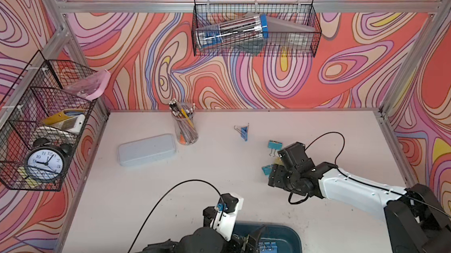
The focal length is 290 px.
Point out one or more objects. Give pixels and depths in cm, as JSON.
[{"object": "black alarm clock", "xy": [46, 162], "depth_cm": 69.0}, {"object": "clear tube with blue cap", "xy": [253, 27], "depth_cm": 79.6}, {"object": "pink item in basket", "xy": [90, 87], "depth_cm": 78.5}, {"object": "translucent plastic case", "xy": [147, 149], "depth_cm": 108.6}, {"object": "glass pencil cup", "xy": [186, 125], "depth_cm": 105.4}, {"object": "yellow white box in basket", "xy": [71, 119], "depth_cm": 75.9}]
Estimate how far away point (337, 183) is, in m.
0.616
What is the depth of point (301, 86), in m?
1.186
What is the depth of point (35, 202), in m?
0.843
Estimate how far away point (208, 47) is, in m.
0.835
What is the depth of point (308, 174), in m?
0.683
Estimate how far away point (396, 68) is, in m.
1.124
